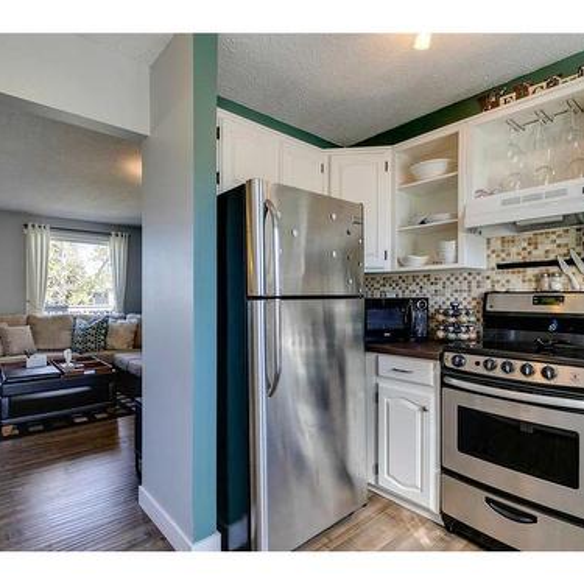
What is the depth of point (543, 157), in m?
2.078
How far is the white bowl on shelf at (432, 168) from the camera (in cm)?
231.2
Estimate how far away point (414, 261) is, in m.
2.359
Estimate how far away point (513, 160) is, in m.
2.156
